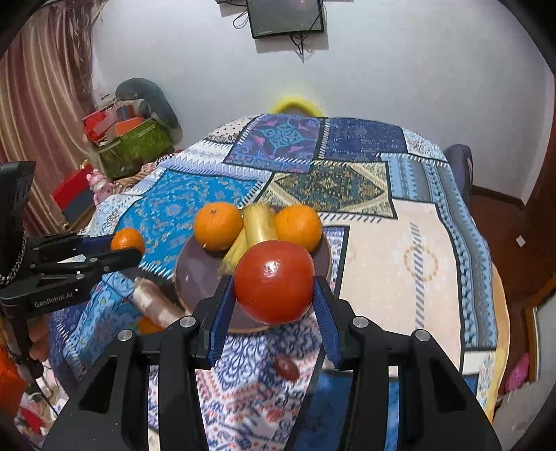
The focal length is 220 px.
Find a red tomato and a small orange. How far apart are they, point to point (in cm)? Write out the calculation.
Red tomato: at (275, 273), depth ≈ 10.5 cm
Small orange: at (219, 223), depth ≈ 26.0 cm
Offset in the image plane ≈ 7.3 cm
Depth offset = 26.0 − 10.5 = 15.5 cm
Straight-line distance = √(offset in the image plane² + depth offset²) = √(7.3² + 15.5²) = 17.1 cm
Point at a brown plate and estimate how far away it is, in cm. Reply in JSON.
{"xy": [195, 282], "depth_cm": 25.6}
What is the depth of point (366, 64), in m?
0.837
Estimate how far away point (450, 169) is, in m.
0.351
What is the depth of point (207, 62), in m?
1.033
